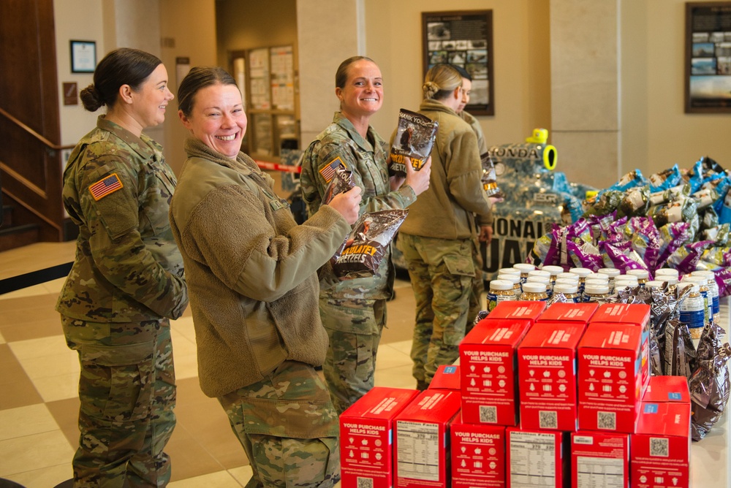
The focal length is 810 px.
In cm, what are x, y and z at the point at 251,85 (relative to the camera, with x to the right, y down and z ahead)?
(-231, -320, 1638)

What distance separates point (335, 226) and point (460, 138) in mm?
2135

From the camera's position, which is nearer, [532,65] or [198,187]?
[198,187]

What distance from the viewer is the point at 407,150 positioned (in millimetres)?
3271

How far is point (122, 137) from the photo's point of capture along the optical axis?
2.87 meters

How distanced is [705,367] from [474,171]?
2.05m

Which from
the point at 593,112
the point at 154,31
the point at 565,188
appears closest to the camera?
the point at 565,188

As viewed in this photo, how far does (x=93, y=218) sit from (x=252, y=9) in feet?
45.6

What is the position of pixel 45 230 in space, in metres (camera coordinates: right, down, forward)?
(-4.09, -0.17, 10.38)

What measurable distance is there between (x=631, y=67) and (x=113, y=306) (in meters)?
7.21

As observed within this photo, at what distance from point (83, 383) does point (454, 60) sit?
24.8 feet

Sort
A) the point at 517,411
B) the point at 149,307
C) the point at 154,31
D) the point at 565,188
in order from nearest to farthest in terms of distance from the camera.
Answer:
1. the point at 517,411
2. the point at 149,307
3. the point at 565,188
4. the point at 154,31

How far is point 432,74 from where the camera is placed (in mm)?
4359

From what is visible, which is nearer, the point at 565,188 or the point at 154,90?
the point at 154,90

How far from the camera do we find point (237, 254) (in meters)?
2.00

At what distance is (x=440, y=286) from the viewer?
427 centimetres

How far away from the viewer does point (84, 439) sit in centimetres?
297

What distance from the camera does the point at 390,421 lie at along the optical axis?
1.82 meters

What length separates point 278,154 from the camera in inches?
620

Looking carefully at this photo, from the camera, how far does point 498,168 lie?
6352mm

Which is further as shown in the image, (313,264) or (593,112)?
(593,112)

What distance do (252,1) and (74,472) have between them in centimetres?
1407

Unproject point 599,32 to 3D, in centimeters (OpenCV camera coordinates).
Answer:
(247, -224, 859)
